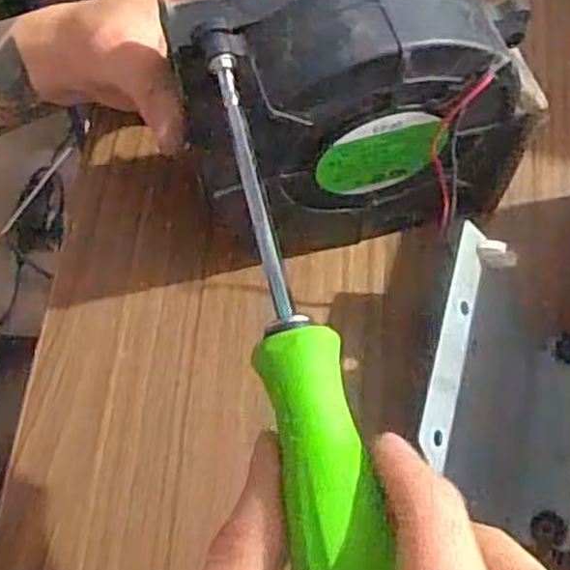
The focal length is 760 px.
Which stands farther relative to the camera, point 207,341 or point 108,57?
point 207,341

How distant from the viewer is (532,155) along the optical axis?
347mm

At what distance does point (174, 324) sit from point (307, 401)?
0.462ft

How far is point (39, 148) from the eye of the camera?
3.972 feet

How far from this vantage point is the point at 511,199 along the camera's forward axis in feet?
1.12

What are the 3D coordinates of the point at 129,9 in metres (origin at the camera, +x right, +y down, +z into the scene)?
(-0.062, -0.110, 0.290)

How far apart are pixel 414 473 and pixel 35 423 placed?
18.3 centimetres

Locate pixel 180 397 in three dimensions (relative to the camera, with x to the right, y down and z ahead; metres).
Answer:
(-0.042, 0.045, 0.305)

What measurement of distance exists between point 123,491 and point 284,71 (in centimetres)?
16.7

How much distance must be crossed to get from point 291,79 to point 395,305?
0.12 metres

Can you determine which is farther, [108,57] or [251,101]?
[108,57]

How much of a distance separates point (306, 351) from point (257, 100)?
0.08 metres

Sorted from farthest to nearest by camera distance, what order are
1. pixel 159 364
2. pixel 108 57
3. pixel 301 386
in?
pixel 159 364 → pixel 108 57 → pixel 301 386

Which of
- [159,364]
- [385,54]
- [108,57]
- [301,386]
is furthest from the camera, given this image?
[159,364]

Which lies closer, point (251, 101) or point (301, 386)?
point (301, 386)

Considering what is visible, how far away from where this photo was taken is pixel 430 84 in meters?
0.24

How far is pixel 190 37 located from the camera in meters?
0.23

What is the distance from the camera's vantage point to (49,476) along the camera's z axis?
0.956 ft

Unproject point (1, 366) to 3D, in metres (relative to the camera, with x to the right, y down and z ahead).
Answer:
(-0.196, 0.056, 0.513)

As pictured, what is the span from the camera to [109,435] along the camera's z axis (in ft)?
0.98

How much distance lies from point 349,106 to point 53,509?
184 millimetres

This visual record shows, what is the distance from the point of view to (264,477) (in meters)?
0.19

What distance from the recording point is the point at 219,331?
1.033 feet
